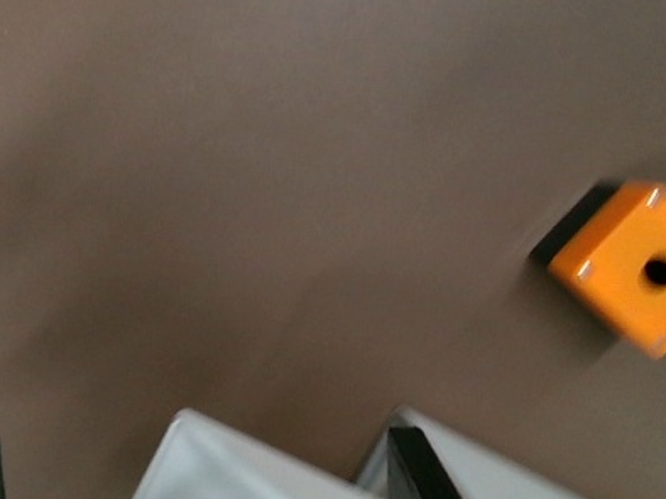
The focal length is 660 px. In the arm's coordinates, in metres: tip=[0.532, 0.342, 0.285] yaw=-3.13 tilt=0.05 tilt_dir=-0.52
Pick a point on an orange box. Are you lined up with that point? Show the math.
Orange box: at (631, 251)
Going straight down, the gripper lands at: (236, 249)
Error right in the picture: about 0.240 m
Error up in the picture: about 0.007 m
Picture right, in the arm's axes = (cos(yaw), sin(yaw)) = (cos(-3.13), sin(-3.13)) = (-1.000, -0.012)
Picture up, in the arm's axes = (-sin(yaw), cos(yaw)) = (0.012, -1.000)
Move = error right * picture right + error up * picture up = 0.240 * (-1.000, -0.012) + 0.007 * (0.012, -1.000) = (-0.240, -0.010) m
New position = tip + move = (0.532, 0.342) + (-0.240, -0.010) = (0.292, 0.332) m
Length of the move = sqrt((-0.240)^2 + (-0.010)^2) = 0.240 m
Lined up (within 0.02 m)? 0.240 >= 0.02, so no
